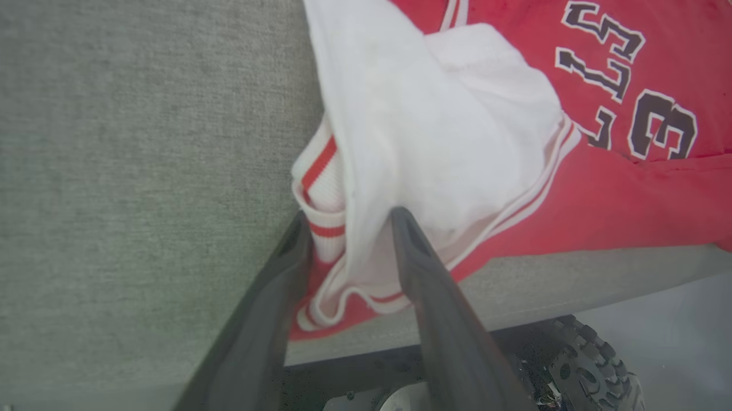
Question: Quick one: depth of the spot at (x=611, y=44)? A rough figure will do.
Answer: It's 16 centimeters away.

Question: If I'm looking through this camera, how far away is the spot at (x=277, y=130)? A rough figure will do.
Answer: I'd estimate 11 centimeters.

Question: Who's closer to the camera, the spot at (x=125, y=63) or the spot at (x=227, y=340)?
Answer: Closer: the spot at (x=227, y=340)

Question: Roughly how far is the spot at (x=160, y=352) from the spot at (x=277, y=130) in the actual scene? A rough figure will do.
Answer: Estimated: 10 centimeters.

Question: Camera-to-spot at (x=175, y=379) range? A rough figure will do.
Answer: It's roughly 11 centimeters from the lens.

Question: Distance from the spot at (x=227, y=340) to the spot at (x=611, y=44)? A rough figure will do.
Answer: Straight line: 24 centimeters.

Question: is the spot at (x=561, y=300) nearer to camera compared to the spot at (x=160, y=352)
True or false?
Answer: False.

